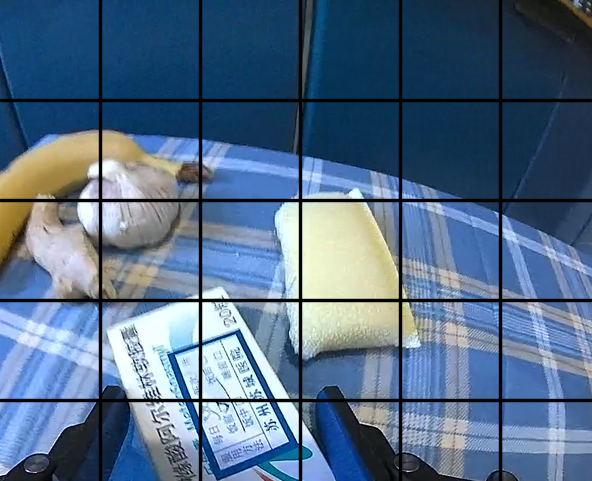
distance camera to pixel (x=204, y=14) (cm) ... 33.7
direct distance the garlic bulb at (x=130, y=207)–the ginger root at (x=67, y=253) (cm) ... 3.7
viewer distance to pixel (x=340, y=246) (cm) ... 15.9
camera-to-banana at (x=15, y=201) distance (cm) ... 15.8
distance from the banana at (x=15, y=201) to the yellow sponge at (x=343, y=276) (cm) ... 18.4
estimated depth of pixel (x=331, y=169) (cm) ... 24.8
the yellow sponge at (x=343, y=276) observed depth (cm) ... 14.8
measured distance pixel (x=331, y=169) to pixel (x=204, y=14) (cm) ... 25.7
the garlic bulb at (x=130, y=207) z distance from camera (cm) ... 15.4
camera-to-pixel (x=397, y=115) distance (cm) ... 47.7
